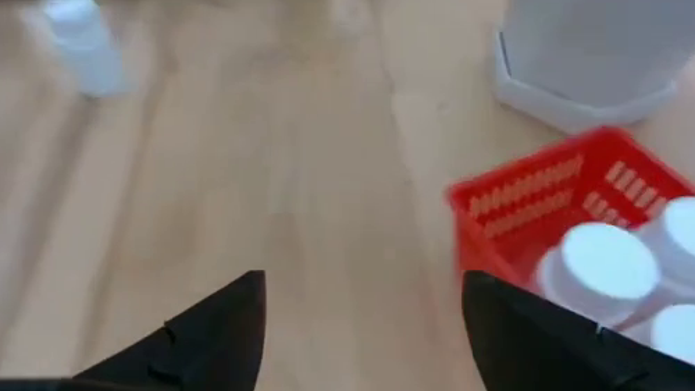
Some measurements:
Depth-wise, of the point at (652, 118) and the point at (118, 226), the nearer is the point at (118, 226).
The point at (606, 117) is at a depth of 321 millimetres.
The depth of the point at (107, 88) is 355 millimetres.
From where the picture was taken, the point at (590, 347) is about 68 millimetres away.
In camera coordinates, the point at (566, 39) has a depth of 287 millimetres.
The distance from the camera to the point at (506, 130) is 337 millimetres.
